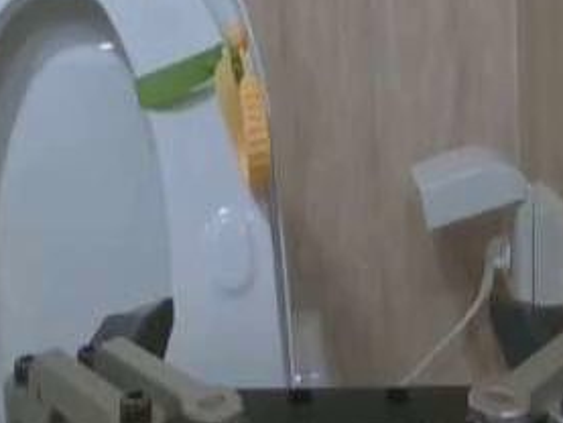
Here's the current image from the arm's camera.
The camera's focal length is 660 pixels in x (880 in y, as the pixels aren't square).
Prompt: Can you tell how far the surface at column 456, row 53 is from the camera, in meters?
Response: Maybe 0.82 meters.

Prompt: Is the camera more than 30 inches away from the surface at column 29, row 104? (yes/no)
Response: no

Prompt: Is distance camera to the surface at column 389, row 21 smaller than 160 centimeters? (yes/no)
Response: yes

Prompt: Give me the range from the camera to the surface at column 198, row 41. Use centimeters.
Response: Around 52 centimeters.

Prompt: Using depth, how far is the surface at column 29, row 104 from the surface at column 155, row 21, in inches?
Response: Best guess: 5 inches.

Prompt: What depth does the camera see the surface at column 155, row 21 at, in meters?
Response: Close to 0.53 meters.

